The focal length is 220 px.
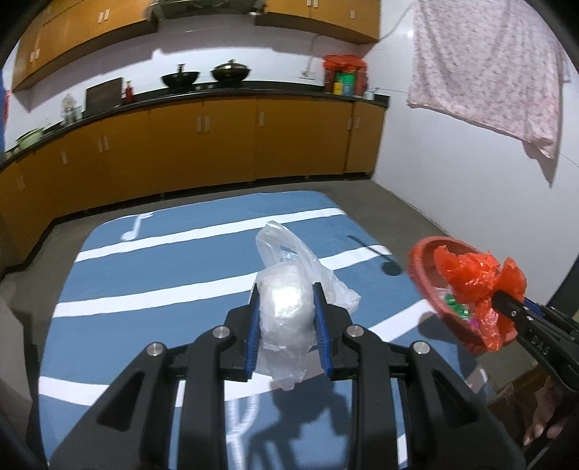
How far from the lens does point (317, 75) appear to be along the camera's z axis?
1.810 meters

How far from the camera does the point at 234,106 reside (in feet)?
4.293

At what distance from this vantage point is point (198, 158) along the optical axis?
1429 millimetres

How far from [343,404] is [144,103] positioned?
1687mm

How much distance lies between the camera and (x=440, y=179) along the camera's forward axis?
52.91 inches

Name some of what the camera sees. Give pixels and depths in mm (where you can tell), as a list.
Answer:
- crumpled clear plastic bag (286,286)
- basket (423,264)
- blue table cover (145,282): 264 mm
- pink cloth (489,69)
- red bag (478,278): 164 mm

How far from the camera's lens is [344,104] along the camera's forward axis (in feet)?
5.066

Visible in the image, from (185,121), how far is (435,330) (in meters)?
1.616

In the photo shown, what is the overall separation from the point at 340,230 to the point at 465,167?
4.593 feet

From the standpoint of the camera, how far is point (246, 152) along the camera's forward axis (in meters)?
1.538

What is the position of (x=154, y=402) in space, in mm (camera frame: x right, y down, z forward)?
(-38, 48, 41)

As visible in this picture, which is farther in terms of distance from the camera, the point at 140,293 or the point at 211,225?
the point at 211,225

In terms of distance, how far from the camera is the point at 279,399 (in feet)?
0.539

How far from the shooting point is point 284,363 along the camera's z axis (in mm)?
100

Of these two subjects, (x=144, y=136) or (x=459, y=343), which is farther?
(x=144, y=136)

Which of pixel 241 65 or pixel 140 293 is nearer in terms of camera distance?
pixel 140 293

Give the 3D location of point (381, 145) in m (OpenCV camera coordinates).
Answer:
(0.884, -0.855, 1.867)

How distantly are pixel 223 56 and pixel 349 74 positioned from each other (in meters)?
1.181
